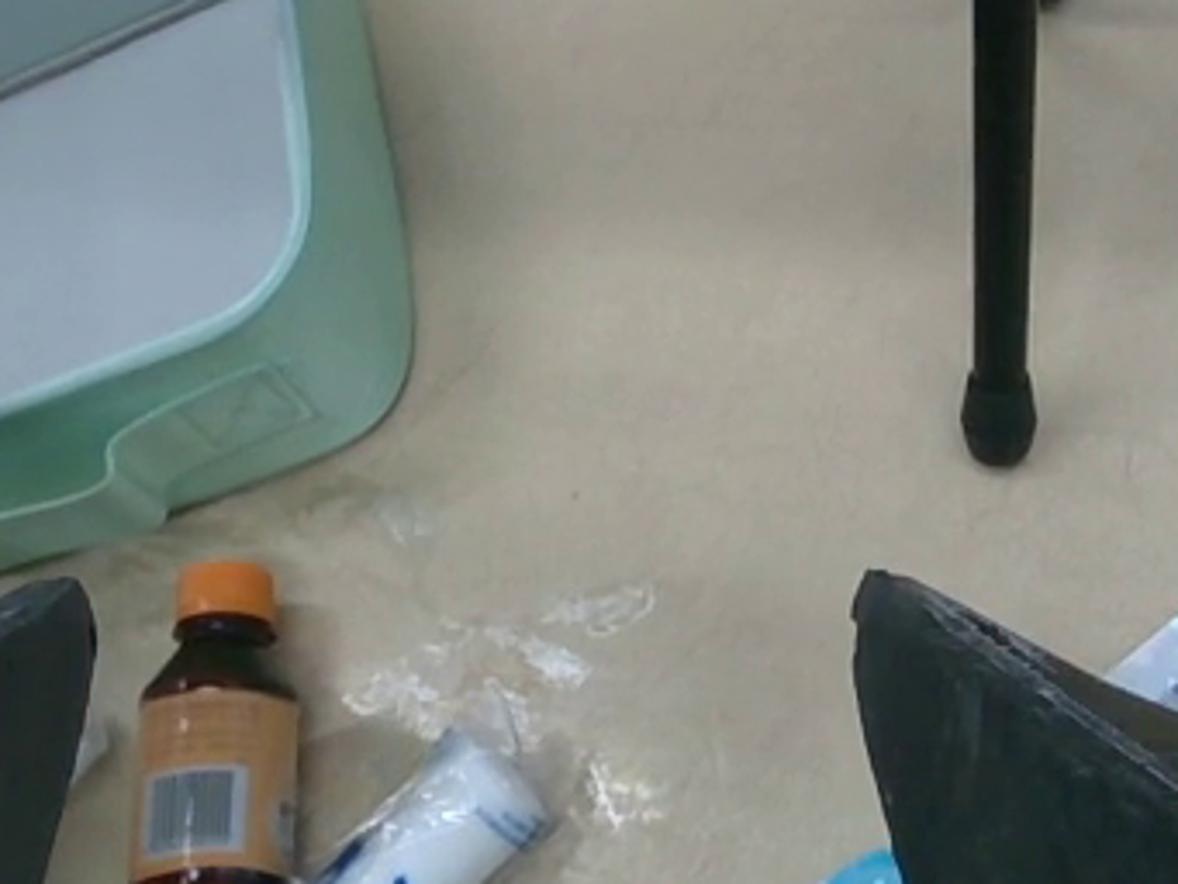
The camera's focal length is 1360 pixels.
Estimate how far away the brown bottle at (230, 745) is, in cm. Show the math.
True size: about 4.3 cm
Opposite edges: (138, 738), (296, 751)
Apparent size = sqrt((296 - 138)^2 + (751 - 738)^2) = 159 px
Distance = focal length * true size / apparent size = 1360 * 4.3 / 159 = 36.8 cm
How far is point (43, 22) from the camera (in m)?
0.529
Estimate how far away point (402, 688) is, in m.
0.394
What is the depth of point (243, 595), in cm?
38.9
